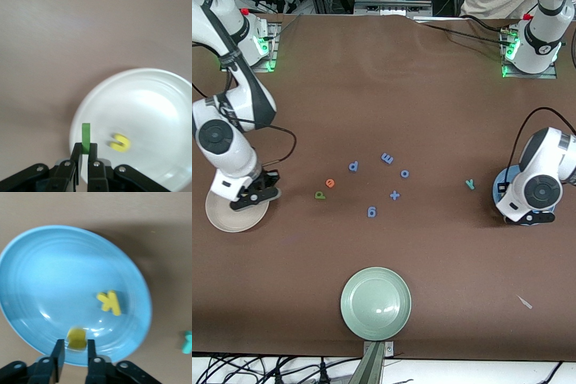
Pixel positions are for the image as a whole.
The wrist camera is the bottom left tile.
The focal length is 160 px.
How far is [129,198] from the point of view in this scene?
0.148 m

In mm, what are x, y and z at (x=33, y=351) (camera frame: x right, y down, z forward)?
(-116, 118, 276)

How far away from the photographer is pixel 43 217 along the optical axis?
16.8 centimetres

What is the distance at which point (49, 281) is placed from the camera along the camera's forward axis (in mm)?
196

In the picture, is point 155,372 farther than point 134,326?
Yes

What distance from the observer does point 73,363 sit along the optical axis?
22.7 cm

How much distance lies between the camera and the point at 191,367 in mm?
225

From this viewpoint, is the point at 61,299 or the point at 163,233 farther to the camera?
the point at 61,299

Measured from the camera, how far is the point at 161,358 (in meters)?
0.227

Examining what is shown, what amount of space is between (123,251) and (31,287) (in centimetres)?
12.8

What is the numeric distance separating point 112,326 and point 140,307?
0.171 ft

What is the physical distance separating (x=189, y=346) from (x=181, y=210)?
161mm

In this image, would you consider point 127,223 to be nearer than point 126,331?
Yes

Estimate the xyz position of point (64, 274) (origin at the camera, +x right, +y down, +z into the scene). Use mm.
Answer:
(-39, -16, 189)

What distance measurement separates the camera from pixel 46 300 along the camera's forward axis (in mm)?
210

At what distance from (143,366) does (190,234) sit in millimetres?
193

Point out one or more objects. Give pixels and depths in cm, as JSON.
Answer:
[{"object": "blue plate", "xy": [35, 271], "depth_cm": 19.3}]

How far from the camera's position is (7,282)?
0.195 m
